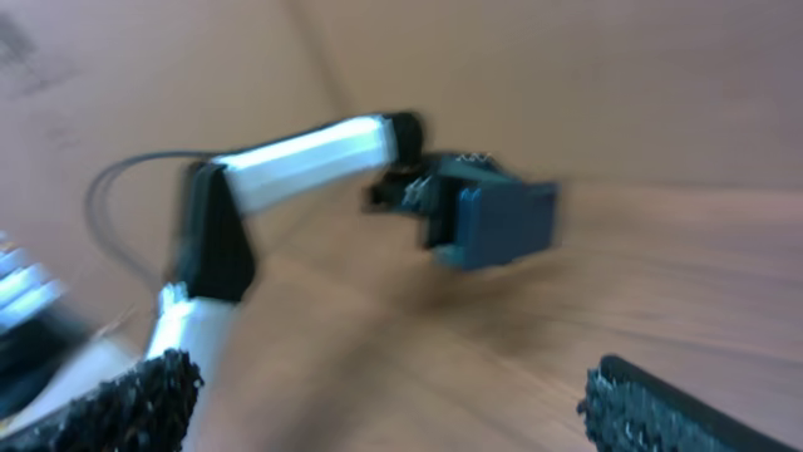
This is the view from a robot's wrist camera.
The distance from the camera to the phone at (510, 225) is 14.8 in.
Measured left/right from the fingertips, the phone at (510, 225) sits 4.0 in right.
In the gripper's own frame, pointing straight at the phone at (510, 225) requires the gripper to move down.
